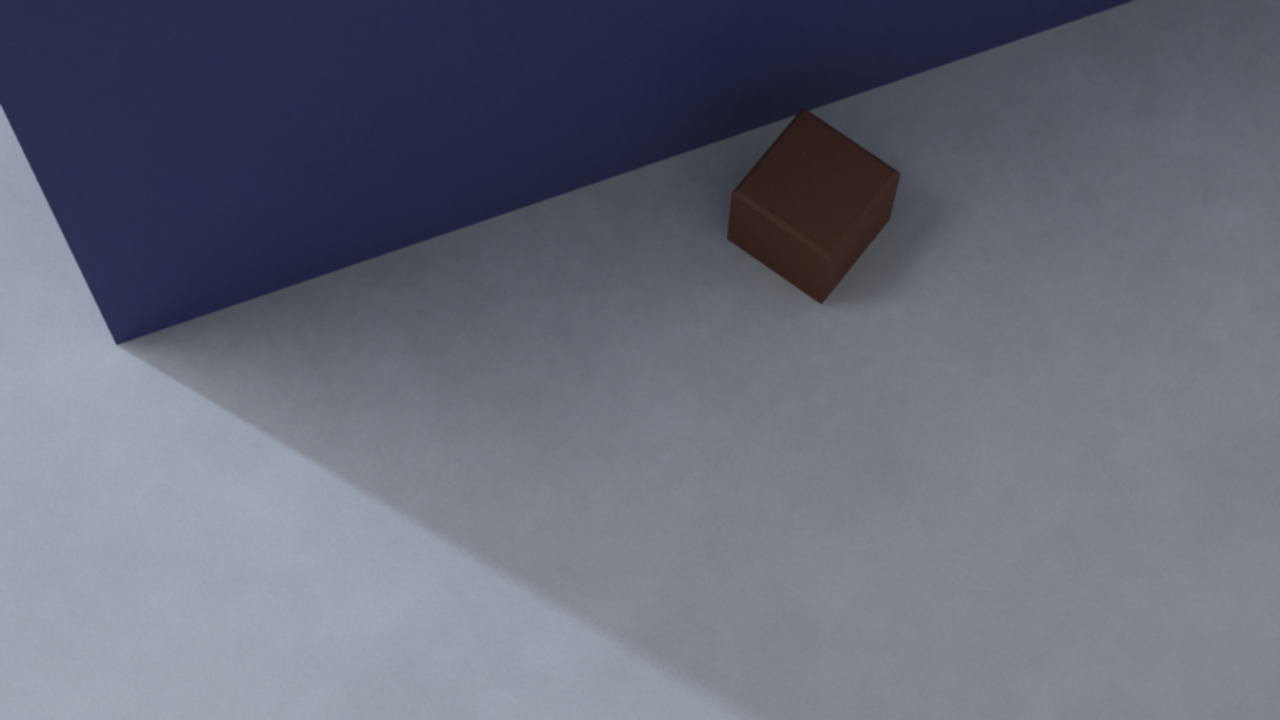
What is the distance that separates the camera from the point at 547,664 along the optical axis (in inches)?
26.78

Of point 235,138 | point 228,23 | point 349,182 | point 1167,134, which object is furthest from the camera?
point 1167,134

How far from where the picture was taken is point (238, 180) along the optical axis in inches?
25.66

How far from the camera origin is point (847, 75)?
0.729 meters

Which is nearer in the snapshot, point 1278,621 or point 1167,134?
point 1278,621

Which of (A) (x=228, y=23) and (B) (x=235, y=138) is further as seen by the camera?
(B) (x=235, y=138)

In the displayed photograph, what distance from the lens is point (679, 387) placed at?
70.9cm

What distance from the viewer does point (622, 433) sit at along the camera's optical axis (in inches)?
27.72

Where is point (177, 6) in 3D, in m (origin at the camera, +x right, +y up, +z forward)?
(-0.102, 0.078, 0.568)

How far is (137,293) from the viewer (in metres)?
0.688

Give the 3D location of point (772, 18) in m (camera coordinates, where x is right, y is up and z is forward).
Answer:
(0.035, 0.090, 0.679)

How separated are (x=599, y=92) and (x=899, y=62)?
0.100 metres

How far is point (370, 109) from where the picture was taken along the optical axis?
0.643 metres

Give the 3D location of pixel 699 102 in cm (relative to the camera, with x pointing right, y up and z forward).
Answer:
(1.6, 7.1, 70.9)

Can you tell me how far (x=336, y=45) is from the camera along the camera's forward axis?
60.9cm

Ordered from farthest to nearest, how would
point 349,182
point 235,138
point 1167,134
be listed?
point 1167,134 > point 349,182 > point 235,138

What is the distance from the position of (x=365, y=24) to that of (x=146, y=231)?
93 mm

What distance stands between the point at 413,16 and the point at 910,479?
19.2cm

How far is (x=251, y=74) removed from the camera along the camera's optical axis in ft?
1.990

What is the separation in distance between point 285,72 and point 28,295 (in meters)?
0.145

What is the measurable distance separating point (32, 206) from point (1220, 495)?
13.32 inches

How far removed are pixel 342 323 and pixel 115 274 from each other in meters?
0.070
